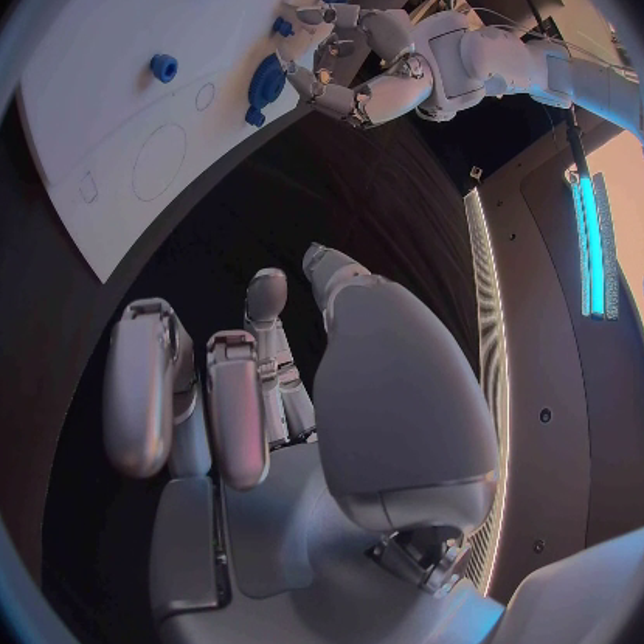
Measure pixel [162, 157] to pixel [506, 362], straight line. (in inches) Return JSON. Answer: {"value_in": 88.8}
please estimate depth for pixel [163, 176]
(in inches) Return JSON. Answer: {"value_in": 5.8}
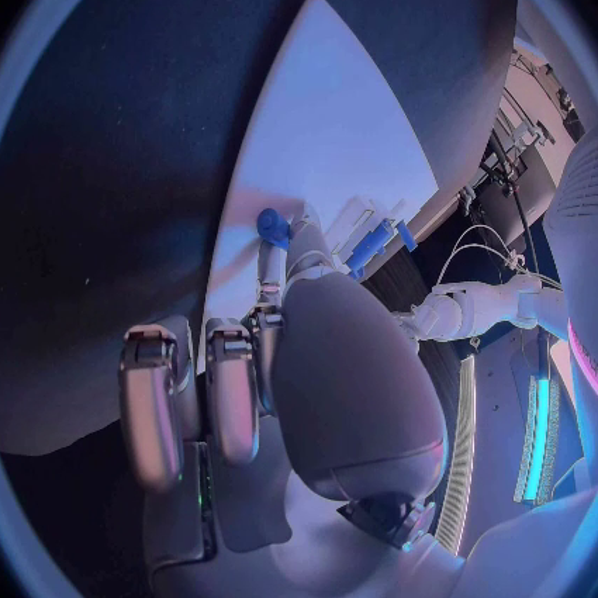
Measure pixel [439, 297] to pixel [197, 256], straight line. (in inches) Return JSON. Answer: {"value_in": 17.3}
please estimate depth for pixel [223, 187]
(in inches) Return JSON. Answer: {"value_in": 3.2}
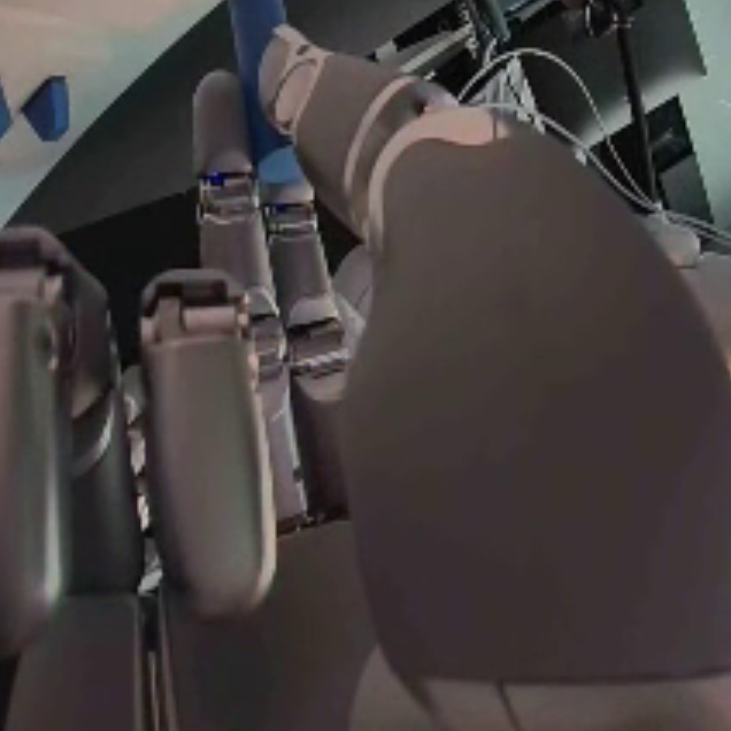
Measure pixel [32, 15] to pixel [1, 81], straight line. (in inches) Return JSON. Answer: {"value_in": 1.2}
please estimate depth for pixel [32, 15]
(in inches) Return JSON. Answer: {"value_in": 4.4}
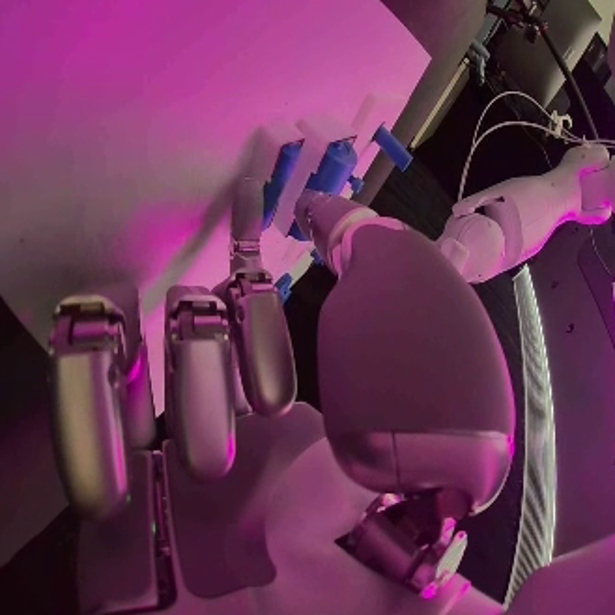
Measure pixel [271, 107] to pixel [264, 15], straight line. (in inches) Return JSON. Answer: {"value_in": 1.4}
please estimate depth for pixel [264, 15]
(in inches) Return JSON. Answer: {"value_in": 2.3}
